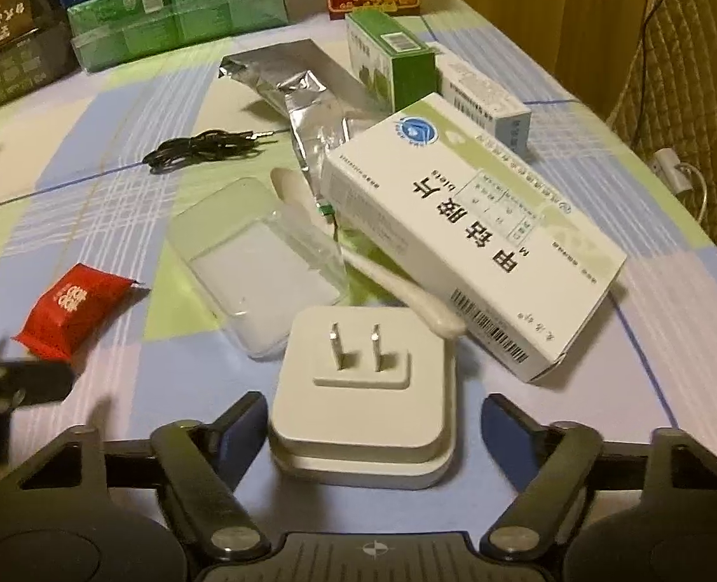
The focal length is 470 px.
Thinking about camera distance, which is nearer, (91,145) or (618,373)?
(618,373)

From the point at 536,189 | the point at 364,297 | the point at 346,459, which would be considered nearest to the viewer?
the point at 346,459

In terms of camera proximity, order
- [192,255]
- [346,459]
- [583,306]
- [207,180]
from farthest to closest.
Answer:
[207,180]
[192,255]
[583,306]
[346,459]

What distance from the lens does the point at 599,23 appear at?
2.344 ft

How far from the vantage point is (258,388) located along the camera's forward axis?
0.191 metres

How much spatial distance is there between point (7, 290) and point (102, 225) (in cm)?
7.9

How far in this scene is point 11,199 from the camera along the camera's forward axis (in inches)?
12.60

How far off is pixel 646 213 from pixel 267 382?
0.229 meters

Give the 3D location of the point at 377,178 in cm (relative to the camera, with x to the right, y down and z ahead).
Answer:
(0.8, -4.5, 18.6)

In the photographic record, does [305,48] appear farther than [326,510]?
Yes

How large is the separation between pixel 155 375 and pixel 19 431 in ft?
0.263

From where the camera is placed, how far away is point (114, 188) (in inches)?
12.04

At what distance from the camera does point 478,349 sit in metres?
0.193

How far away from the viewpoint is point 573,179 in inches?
10.59

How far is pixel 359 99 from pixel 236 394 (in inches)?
7.41

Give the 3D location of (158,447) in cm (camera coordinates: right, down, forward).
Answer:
(-4.0, 3.1, 8.6)

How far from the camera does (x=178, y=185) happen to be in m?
0.298

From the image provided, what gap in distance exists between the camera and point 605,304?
203mm

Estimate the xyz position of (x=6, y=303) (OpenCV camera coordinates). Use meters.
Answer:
(-0.222, 0.008, 0.240)

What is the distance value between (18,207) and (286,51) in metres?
0.246

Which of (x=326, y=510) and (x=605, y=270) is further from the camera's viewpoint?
(x=605, y=270)

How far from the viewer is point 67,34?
458mm

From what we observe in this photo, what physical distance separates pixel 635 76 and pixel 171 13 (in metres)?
0.764
